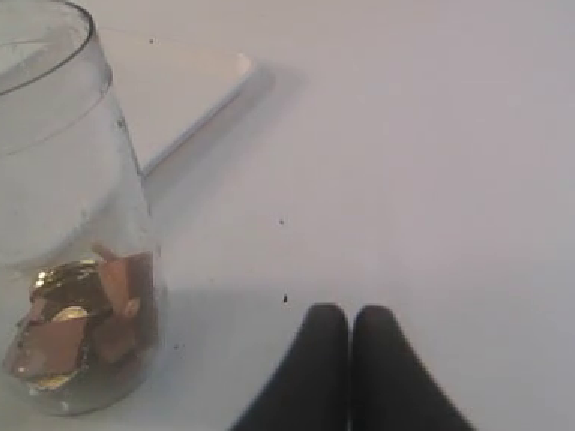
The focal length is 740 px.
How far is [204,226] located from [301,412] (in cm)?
32.1

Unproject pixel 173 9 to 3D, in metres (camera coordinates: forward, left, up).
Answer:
(0.653, 0.100, 0.181)

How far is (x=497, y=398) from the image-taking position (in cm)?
29.1

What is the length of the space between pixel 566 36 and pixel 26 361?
1.393 feet

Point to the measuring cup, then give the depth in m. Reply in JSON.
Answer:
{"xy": [3, 155], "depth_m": 0.227}

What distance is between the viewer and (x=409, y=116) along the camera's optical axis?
0.465 meters

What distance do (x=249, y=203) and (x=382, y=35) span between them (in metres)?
0.220

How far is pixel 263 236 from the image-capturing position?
38.9 centimetres

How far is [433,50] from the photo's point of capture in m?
0.531

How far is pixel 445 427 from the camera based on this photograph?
82 mm

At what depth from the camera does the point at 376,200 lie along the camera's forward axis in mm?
400

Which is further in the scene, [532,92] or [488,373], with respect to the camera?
[532,92]

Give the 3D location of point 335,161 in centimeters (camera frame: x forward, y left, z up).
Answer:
(43.5, -2.8, 3.2)

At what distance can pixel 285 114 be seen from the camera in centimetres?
48.4

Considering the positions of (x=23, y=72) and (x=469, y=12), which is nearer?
(x=23, y=72)

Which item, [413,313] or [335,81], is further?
[335,81]

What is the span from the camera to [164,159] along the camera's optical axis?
460 millimetres

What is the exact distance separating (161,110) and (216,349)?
0.223m
